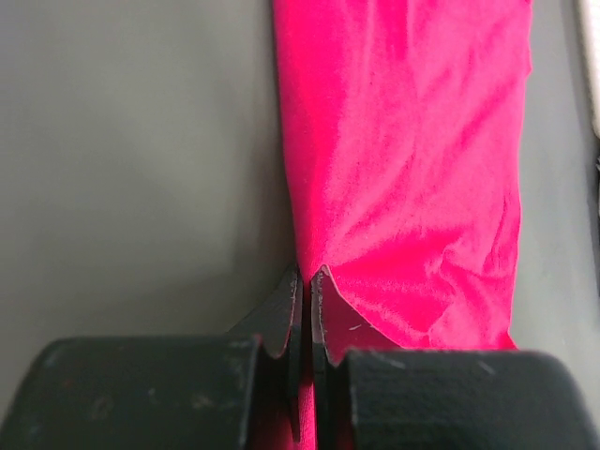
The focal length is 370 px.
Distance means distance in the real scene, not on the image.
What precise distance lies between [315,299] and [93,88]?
85mm

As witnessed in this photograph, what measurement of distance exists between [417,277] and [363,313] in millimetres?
41

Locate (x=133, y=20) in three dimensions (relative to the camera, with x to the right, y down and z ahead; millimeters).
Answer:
(-50, -59, 105)

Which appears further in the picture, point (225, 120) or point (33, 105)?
point (225, 120)

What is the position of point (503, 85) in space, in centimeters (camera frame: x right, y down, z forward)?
(13.6, -9.6, 24.8)

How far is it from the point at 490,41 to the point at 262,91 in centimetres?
18.6

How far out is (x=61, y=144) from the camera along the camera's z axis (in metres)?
0.095

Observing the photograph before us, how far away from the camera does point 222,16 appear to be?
4.82 inches

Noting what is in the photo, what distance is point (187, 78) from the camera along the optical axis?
115 mm

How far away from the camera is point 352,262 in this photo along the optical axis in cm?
15.8

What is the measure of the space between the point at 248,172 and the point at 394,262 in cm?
8.4

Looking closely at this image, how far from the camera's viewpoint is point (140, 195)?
10.7 cm

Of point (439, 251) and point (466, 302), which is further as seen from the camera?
point (466, 302)

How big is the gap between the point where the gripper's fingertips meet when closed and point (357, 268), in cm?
2.5

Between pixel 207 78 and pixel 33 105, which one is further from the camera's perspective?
pixel 207 78

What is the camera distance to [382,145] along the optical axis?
16.9 centimetres

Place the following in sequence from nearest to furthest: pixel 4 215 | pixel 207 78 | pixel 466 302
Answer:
pixel 4 215 → pixel 207 78 → pixel 466 302

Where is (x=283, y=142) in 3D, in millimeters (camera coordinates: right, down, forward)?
(-8, -32, 141)

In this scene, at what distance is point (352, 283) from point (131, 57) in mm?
115

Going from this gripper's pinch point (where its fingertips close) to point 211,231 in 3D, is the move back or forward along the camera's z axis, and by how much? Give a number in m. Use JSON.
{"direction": "back", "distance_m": 0.027}

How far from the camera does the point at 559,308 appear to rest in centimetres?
35.5

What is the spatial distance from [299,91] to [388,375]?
12.7 centimetres

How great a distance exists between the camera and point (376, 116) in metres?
0.166

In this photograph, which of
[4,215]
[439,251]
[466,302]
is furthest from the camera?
[466,302]

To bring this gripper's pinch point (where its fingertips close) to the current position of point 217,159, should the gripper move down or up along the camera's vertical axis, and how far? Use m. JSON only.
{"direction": "up", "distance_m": 0.041}

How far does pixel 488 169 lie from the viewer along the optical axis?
240mm

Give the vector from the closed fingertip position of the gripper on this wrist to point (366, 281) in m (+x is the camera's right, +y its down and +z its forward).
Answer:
(0.026, 0.006, 0.013)
